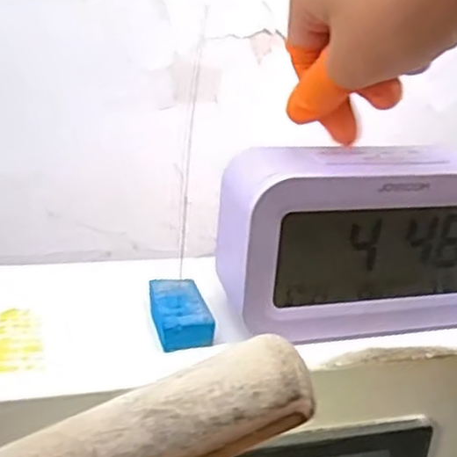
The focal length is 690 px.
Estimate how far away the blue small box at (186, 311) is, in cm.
30.6
